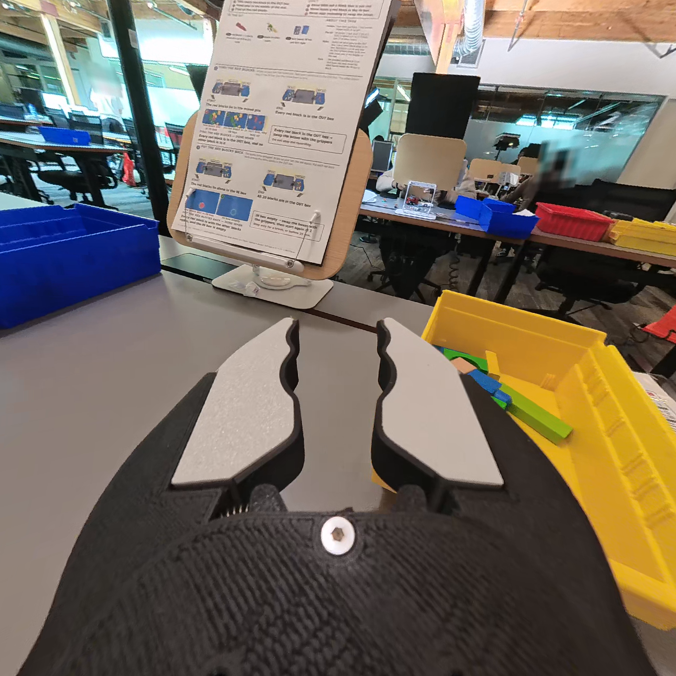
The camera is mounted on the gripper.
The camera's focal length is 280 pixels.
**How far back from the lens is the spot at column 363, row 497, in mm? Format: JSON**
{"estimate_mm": 258}

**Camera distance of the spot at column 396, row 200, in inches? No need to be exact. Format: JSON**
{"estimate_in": 79}

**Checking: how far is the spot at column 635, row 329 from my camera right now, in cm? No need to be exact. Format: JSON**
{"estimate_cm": 246}

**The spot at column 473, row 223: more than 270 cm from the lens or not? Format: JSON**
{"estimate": false}

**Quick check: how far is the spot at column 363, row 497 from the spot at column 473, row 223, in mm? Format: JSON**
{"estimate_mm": 1700}

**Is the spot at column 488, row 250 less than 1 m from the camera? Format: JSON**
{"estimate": false}

